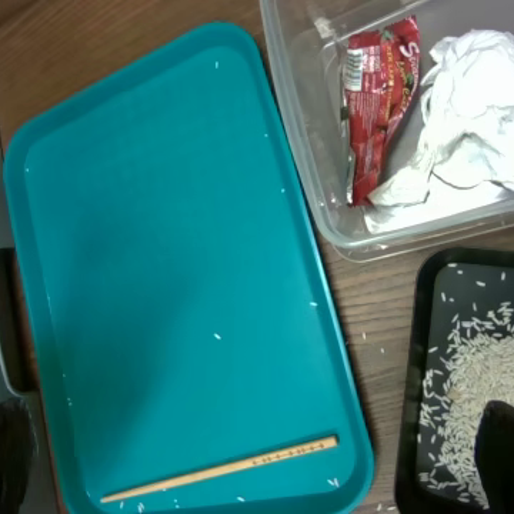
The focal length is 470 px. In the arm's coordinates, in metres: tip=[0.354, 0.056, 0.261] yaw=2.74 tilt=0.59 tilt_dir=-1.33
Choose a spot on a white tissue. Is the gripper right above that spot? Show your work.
White tissue: at (493, 140)
Going straight down, the gripper lands at: (388, 315)
Offset right in the picture ≈ 0.068 m
Offset up in the picture ≈ 0.116 m
Picture right, in the arm's axes = (cos(yaw), sin(yaw)) = (cos(2.74), sin(2.74)) = (-0.920, 0.391)
Picture up, in the arm's axes = (-sin(yaw), cos(yaw)) = (-0.391, -0.920)
Move = offset right × picture right + offset up × picture up = 0.068 × (-0.920, 0.391) + 0.116 × (-0.391, -0.920) = (-0.108, -0.080) m
Target = tip + move = (0.354, 0.056) + (-0.108, -0.080) = (0.246, -0.024) m
Length of the move = √((-0.108)² + (-0.080)²) = 0.134 m
Lined up (within 0.02 m)? 0.134 ≥ 0.02, so no
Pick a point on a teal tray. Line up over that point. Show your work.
Teal tray: at (166, 247)
Going straight down, the gripper lands at: (388, 315)
Offset right in the picture ≈ -0.195 m
Offset up in the picture ≈ 0.053 m
Picture right, in the arm's axes = (cos(yaw), sin(yaw)) = (cos(2.74), sin(2.74)) = (-0.920, 0.391)
Picture up, in the arm's axes = (-sin(yaw), cos(yaw)) = (-0.391, -0.920)
Move = offset right × picture right + offset up × picture up = -0.195 × (-0.920, 0.391) + 0.053 × (-0.391, -0.920) = (0.159, -0.125) m
Target = tip + move = (0.354, 0.056) + (0.159, -0.125) = (0.513, -0.069) m
Length of the move = √(0.159² + (-0.125)²) = 0.202 m
Already lined up (within 0.02 m)? 0.202 ≥ 0.02, so no
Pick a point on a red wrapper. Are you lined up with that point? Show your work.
Red wrapper: at (381, 52)
Going straight down, the gripper lands at: (388, 315)
Offset right in the picture ≈ -0.002 m
Offset up in the picture ≈ 0.189 m
Picture right, in the arm's axes = (cos(yaw), sin(yaw)) = (cos(2.74), sin(2.74)) = (-0.920, 0.391)
Picture up, in the arm's axes = (-sin(yaw), cos(yaw)) = (-0.391, -0.920)
Move = offset right × picture right + offset up × picture up = -0.002 × (-0.920, 0.391) + 0.189 × (-0.391, -0.920) = (-0.072, -0.175) m
Target = tip + move = (0.354, 0.056) + (-0.072, -0.175) = (0.282, -0.119) m
Length of the move = √((-0.072)² + (-0.175)²) = 0.189 m
Lined up (within 0.02 m)? 0.189 ≥ 0.02, so no
